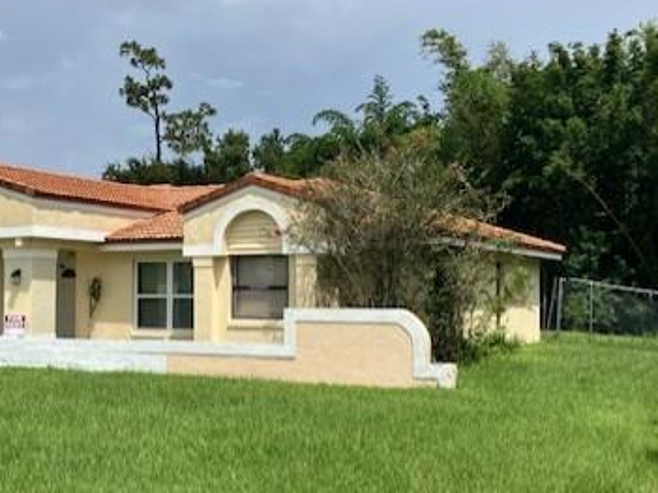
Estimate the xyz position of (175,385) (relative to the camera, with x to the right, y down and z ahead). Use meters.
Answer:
(-2.48, 2.23, 16.34)

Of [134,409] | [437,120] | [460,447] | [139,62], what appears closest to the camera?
[460,447]

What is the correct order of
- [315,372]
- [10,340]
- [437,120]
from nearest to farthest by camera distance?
1. [315,372]
2. [10,340]
3. [437,120]

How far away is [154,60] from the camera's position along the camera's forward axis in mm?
52028

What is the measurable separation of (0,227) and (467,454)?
49.7 feet

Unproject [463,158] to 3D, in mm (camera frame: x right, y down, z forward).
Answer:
(4721, -3079, 36302)

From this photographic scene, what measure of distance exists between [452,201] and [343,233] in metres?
2.11

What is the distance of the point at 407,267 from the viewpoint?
19.0 metres

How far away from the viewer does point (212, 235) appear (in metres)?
21.4

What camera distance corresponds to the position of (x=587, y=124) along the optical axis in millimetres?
32872

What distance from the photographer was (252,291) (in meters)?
21.5

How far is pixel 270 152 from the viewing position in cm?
5066

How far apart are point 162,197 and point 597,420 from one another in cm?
1729

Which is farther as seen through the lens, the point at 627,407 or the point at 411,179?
the point at 411,179

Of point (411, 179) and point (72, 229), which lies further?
point (72, 229)

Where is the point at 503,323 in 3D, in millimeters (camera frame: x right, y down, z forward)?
(4133, 1833, 24469)

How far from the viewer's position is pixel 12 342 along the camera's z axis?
68.4 ft

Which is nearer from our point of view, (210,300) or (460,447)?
(460,447)

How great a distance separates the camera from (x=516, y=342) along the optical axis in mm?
24639

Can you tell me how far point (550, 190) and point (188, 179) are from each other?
23315 mm

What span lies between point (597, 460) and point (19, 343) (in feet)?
43.4

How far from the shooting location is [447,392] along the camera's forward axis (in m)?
16.0

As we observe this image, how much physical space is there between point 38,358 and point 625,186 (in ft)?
64.6
